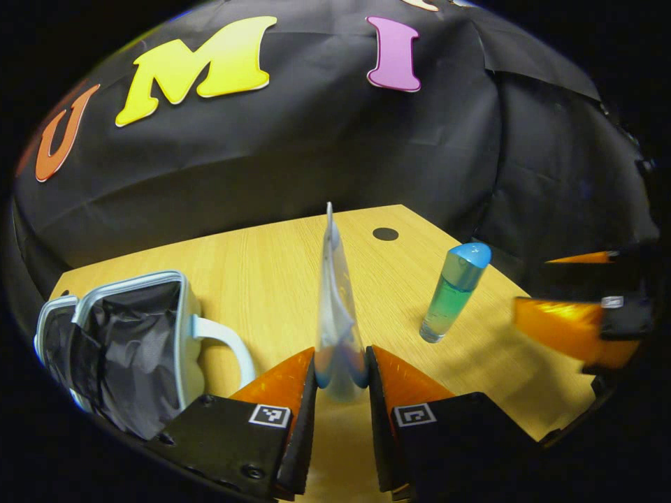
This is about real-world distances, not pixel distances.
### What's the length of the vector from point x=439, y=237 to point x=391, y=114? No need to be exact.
Close to 35 centimeters.

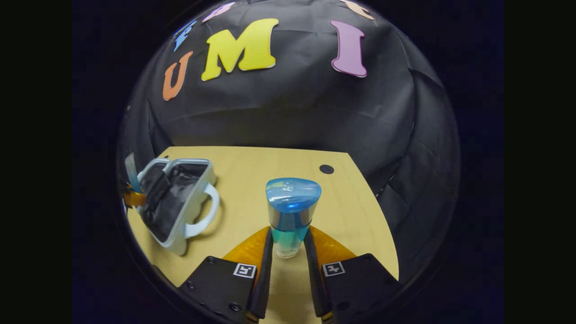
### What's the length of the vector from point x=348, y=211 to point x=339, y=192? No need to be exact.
Close to 8 centimeters.

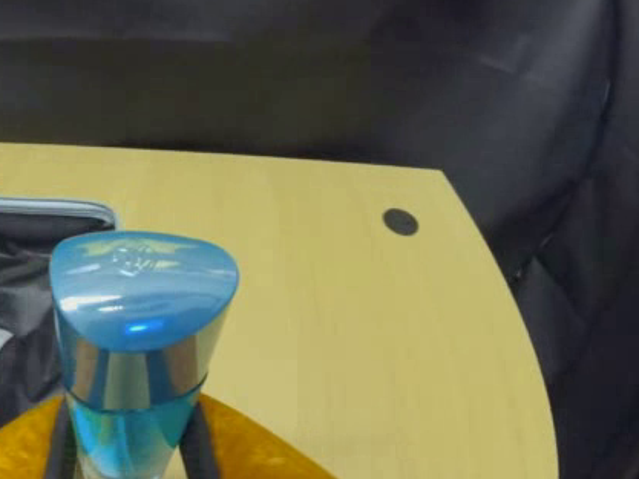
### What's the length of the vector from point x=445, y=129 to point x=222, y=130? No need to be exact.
Close to 37 centimeters.

